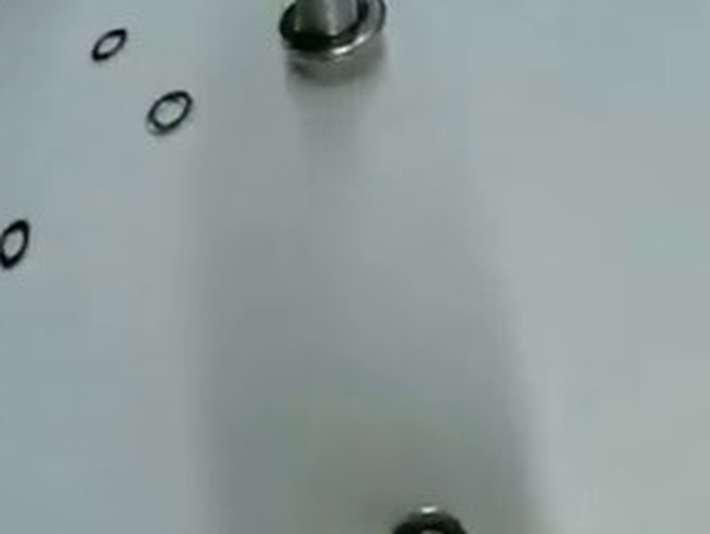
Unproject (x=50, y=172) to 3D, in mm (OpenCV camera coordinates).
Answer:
(-122, -41, 184)

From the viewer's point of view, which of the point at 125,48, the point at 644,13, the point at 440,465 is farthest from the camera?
the point at 125,48

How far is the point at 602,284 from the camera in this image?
142 millimetres

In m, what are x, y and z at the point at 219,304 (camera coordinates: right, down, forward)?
(-0.040, 0.010, 0.154)

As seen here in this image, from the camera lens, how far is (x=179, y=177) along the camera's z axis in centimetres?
17.2

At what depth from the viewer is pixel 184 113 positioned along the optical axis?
18.2 centimetres

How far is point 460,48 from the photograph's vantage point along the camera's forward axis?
17.9 centimetres

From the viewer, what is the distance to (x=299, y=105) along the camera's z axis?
0.18 meters

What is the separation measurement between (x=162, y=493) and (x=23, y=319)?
0.275 feet

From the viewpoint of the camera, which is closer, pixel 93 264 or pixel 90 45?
pixel 93 264

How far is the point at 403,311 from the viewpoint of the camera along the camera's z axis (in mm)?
146

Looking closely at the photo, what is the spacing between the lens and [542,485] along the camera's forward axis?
12.4 cm

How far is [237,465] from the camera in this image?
0.14 meters

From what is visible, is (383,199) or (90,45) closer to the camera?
(383,199)

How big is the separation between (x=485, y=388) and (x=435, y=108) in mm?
93

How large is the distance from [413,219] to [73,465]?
132 millimetres

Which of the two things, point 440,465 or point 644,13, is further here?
point 644,13

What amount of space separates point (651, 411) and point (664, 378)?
10 mm

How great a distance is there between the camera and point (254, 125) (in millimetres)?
176

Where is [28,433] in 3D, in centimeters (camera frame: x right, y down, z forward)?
(-11.3, 5.1, 14.8)

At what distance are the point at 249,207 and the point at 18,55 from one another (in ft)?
0.60

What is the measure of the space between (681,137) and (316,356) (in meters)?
0.14

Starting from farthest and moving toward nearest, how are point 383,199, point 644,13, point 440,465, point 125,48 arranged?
point 125,48 → point 644,13 → point 383,199 → point 440,465
